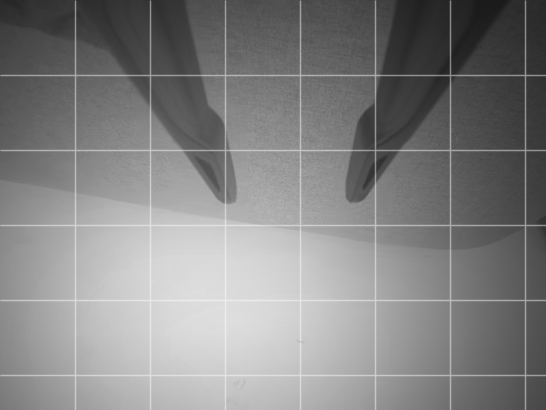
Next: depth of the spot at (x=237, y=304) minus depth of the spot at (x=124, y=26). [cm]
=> 52.4
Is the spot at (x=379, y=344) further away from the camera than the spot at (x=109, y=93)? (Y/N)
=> Y
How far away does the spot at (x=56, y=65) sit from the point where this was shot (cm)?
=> 25.9
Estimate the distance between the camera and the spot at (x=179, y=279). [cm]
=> 59.9
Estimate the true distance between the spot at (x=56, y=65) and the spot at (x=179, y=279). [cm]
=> 44.6
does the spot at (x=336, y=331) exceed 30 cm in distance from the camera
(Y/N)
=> Y
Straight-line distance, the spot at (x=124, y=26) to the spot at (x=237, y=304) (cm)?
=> 57.8
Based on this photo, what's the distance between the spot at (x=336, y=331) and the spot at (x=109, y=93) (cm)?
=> 54.3
